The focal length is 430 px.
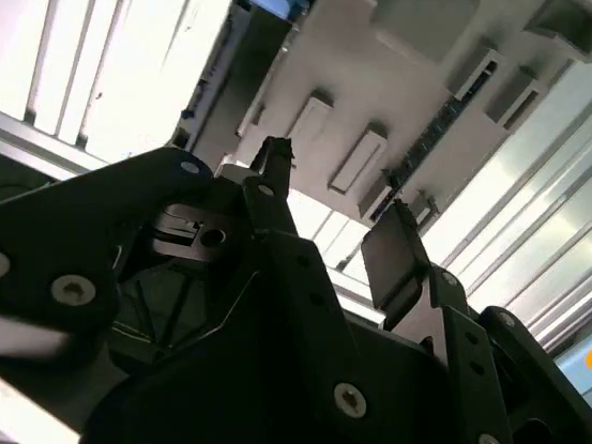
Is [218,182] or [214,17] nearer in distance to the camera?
[218,182]

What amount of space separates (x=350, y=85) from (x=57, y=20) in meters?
0.20

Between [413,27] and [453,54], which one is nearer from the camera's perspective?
[413,27]

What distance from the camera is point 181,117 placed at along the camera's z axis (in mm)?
159

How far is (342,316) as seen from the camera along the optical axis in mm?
78

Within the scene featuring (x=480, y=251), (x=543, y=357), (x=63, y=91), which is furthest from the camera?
(x=480, y=251)

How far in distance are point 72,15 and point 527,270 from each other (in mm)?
414

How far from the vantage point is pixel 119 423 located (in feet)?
0.18

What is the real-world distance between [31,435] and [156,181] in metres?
0.05

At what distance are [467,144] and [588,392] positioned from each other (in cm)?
29.7

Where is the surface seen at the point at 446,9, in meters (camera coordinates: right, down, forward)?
(0.052, -0.073, 0.143)

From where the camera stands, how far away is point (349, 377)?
66 mm

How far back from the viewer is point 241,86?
0.496 ft

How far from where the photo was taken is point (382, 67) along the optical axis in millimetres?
284

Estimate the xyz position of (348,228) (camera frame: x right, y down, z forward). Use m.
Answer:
(0.045, 0.006, 0.365)

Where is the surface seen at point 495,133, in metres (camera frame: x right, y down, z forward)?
(0.147, -0.066, 0.308)

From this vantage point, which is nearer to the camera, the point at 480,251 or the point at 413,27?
the point at 413,27

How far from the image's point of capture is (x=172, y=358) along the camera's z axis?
0.220ft

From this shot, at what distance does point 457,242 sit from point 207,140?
274 millimetres

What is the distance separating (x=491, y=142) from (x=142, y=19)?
10.33 inches

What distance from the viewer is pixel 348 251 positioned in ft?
1.24

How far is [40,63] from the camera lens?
0.997 feet

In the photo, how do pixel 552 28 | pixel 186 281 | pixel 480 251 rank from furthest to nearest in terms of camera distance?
1. pixel 186 281
2. pixel 480 251
3. pixel 552 28
